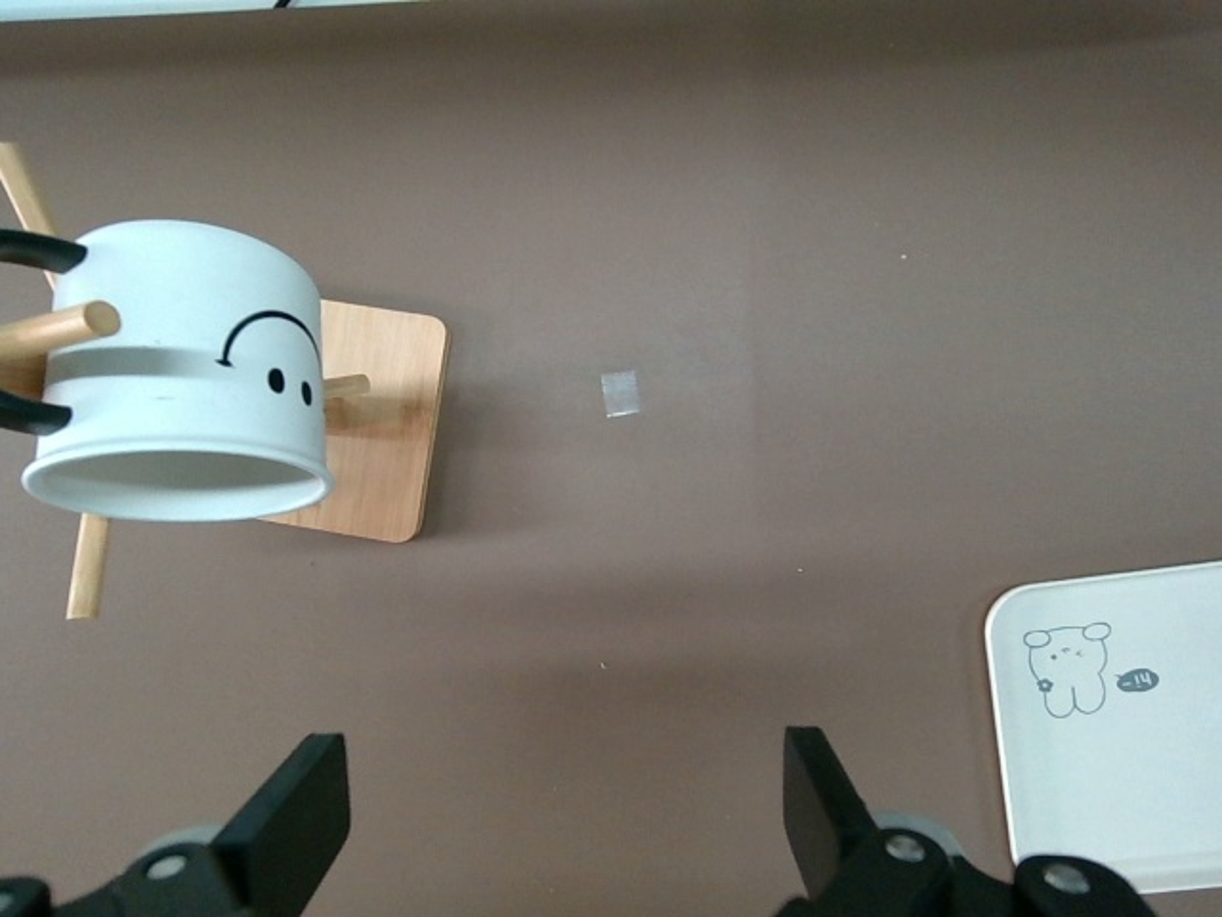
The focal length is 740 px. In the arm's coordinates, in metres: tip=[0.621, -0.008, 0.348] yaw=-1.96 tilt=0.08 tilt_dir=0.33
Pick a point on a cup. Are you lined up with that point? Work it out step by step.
Cup: pixel (182, 383)
Where the gripper would land: (629, 539)
Error right in the image ≈ -0.129 m
Error up in the image ≈ 0.090 m
Image right, in the arm's axes = (cos(yaw), sin(yaw)) = (cos(-1.96), sin(-1.96)) = (-0.379, -0.925)
Image up, in the arm's axes = (-sin(yaw), cos(yaw)) = (0.925, -0.379)
Move = error right · image right + error up · image up = -0.129 · (-0.379, -0.925) + 0.090 · (0.925, -0.379) = (0.132, 0.085) m
Goal = tip + move = (0.621, -0.008) + (0.132, 0.085) = (0.753, 0.077) m
Length of the move = √(0.132² + 0.085²) = 0.157 m
Lined up (within 0.02 m)? 0.157 ≥ 0.02, so no
